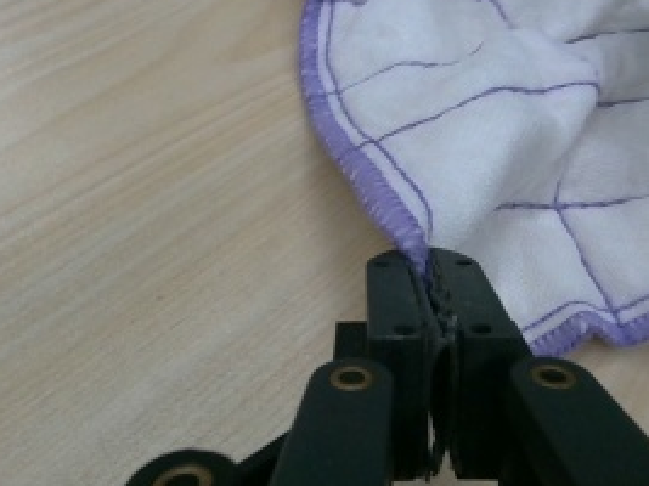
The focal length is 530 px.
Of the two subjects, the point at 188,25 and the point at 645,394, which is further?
the point at 188,25

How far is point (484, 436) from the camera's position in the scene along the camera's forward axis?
2.95 inches

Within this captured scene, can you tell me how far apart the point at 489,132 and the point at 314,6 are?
0.305ft

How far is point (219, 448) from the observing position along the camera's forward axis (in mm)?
115

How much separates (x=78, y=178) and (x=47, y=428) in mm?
67

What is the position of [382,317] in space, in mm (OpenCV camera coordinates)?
(9, 12, 82)

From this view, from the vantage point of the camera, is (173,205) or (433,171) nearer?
(433,171)

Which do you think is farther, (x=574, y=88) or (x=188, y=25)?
(x=188, y=25)

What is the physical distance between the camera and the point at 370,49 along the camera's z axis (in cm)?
17.5

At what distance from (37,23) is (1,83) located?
2.9 cm

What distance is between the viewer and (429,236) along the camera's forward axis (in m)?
0.112

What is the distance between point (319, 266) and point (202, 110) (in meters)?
0.065

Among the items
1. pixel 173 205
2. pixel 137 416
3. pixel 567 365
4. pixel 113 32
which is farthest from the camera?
pixel 113 32

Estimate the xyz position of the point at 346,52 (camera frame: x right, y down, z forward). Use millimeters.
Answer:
(8, -63, 177)

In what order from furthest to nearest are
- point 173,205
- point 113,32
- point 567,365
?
point 113,32 > point 173,205 > point 567,365

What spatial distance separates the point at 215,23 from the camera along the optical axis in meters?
0.191

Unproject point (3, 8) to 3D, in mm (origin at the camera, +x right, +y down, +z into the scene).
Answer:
(-105, -77, 187)

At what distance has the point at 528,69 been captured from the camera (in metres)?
0.157

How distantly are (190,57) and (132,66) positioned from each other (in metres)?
0.018

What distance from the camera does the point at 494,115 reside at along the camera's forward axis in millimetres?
134

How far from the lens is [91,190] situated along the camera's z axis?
0.150m

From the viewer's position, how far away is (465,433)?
2.96 inches

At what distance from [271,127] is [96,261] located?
64mm
